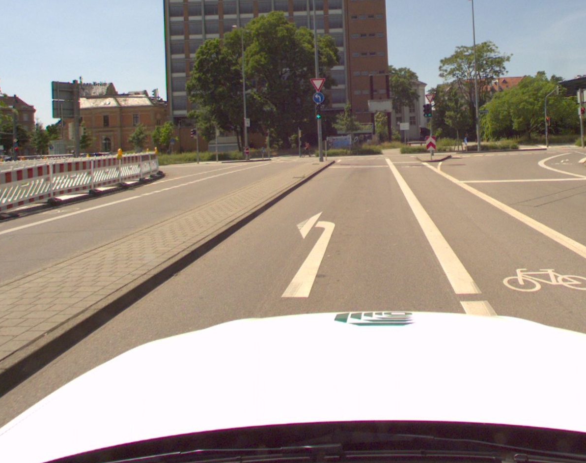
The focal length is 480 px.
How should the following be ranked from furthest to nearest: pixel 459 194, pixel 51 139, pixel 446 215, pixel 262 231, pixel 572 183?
pixel 51 139 → pixel 572 183 → pixel 459 194 → pixel 446 215 → pixel 262 231

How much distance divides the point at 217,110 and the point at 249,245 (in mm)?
62374

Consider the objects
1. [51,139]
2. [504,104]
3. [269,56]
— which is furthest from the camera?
[51,139]

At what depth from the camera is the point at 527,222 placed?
25.3 ft

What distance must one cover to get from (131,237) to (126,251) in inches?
35.3

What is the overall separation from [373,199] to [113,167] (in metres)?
10.6

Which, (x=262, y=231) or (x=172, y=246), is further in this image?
(x=262, y=231)

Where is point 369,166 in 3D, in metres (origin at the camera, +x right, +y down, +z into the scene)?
(3.81, -3.14, 23.30)

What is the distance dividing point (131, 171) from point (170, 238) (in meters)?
13.2

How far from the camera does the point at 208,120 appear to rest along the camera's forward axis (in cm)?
6084

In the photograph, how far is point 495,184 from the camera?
1342cm

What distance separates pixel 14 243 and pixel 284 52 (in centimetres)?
5838

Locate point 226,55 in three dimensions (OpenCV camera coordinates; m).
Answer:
(-8.91, -23.04, 62.72)

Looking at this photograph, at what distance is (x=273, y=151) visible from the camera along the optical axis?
2623 inches

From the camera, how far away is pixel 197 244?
6.83 metres

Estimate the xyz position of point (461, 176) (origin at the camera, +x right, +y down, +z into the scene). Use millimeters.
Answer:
(5995, -1831, 16231)

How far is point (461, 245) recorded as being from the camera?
6.48 meters

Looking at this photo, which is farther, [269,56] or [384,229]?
[269,56]

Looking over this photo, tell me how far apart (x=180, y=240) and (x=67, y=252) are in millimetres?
1671

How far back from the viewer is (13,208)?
1278 cm

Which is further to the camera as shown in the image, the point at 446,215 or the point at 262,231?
the point at 446,215

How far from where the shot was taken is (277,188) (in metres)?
13.5

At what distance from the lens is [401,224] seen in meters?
8.07
